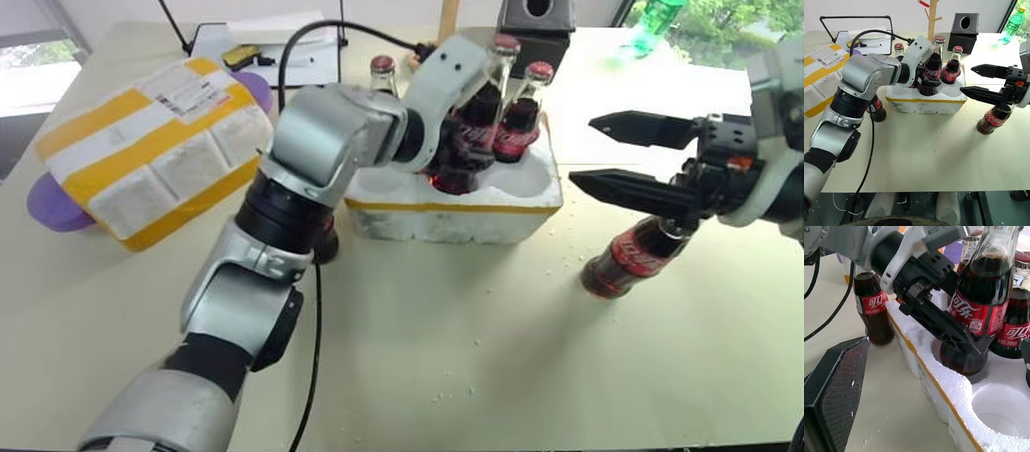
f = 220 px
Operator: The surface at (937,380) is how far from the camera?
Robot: 21.0 cm
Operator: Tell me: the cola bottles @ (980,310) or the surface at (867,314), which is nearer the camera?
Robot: the cola bottles @ (980,310)
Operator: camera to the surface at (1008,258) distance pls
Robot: 16.9 cm
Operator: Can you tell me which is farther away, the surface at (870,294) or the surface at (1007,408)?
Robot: the surface at (870,294)
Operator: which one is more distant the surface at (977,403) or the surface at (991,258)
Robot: the surface at (977,403)
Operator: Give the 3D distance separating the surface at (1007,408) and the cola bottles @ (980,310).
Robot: 10.7 cm
